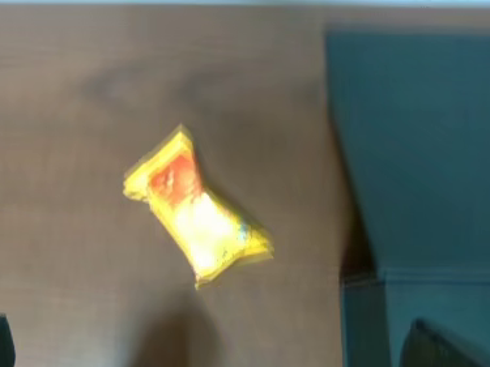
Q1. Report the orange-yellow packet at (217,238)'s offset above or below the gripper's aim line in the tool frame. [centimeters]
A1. down 10.7

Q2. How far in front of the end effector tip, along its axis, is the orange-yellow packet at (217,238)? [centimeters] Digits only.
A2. 20.8

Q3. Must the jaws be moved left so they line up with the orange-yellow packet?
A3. No

